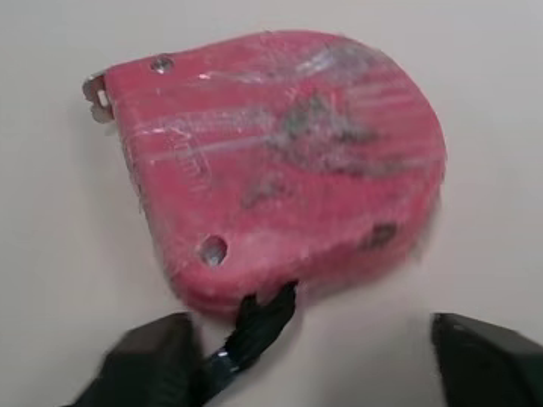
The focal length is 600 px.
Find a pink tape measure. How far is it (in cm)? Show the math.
Pixel: (283, 152)
Endpoints: (143, 206), (434, 115)
Apparent span = √((434 - 143)² + (206 - 115)²) = 305 px
True span ≈ 5.7 cm
Distance = focal length · true span / apparent span = 600 · 5.7 / 305 = 11.2 cm
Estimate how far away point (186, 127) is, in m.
0.110
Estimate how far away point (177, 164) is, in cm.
10.7
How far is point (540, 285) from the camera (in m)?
0.110
